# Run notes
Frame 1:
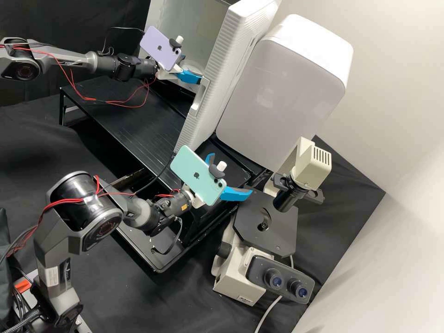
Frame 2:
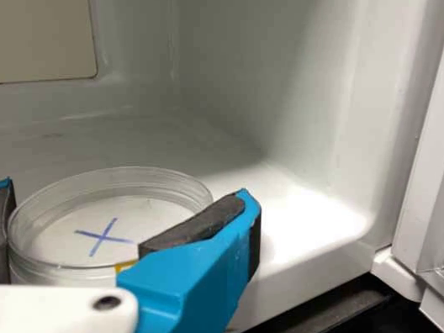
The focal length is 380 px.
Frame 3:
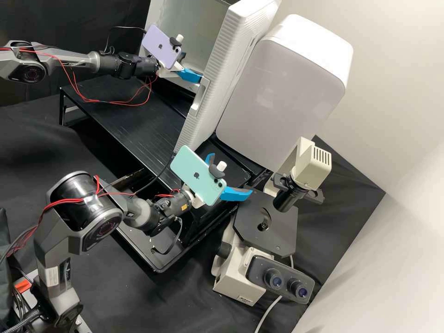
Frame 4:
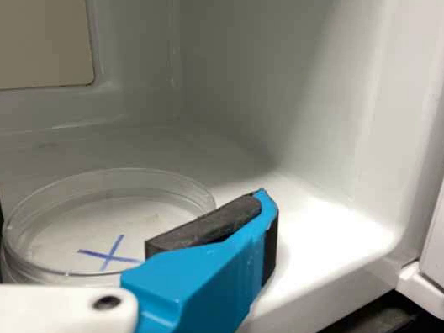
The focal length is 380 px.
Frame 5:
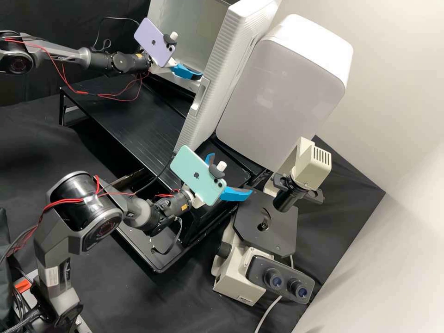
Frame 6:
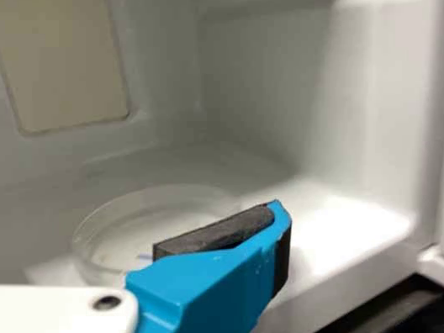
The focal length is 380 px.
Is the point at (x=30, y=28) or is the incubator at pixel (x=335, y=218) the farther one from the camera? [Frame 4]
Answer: point at (x=30, y=28)
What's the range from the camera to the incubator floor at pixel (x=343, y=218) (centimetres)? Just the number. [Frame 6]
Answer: 23.3
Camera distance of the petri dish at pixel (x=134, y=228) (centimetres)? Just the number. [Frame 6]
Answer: 25.1
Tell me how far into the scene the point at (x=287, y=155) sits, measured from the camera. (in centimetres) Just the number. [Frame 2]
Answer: 26.1
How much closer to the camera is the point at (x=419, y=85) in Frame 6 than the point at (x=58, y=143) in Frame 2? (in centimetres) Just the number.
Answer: 12.2
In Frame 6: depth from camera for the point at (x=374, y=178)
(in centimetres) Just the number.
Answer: 23.1
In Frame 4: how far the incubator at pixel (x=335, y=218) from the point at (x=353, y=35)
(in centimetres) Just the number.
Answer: 9.8
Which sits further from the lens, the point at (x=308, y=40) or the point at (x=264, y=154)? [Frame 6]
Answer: point at (x=264, y=154)
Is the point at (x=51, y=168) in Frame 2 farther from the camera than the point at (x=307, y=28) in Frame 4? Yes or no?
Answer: yes
